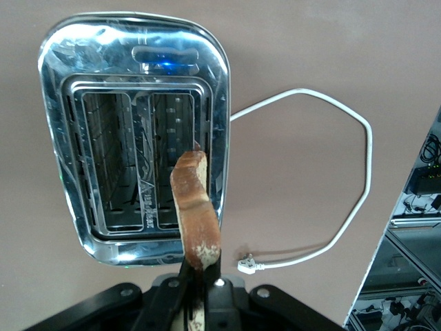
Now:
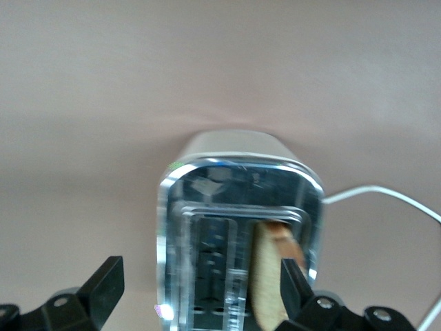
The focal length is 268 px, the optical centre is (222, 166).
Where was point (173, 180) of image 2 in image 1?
[48, 46]
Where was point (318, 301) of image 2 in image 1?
on the gripper
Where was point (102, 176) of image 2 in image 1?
[0, 86]
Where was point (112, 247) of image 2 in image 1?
[32, 171]
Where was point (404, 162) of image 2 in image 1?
[331, 62]
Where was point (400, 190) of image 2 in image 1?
[327, 93]
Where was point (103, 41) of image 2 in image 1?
out of view
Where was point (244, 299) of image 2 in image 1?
[156, 188]
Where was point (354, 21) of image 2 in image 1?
out of view
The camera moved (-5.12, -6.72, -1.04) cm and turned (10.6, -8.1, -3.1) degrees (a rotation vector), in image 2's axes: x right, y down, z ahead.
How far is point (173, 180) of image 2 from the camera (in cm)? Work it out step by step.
Match in image 1: (48, 46)
Lens distortion: small
Corrected for the turn = (48, 46) rotated by (-10.6, 8.1, 3.1) degrees = (111, 101)
Parallax in y = 101 - 180 = -79 px
Pixels from centre = 101 - 166 = -65 px
Depth = (focal length · move down - pixels from centre · move ahead) / parallax = (268 · (-6.72) - (-65) · (-1.04)) / (-79) = (-1800.96 - 67.6) / (-79) = -1868.56 / (-79) = 23.7 cm
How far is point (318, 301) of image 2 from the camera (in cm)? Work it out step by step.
Match in image 1: it moves with the camera, so can't triangulate
Depth by eye ≈ 10.5 cm
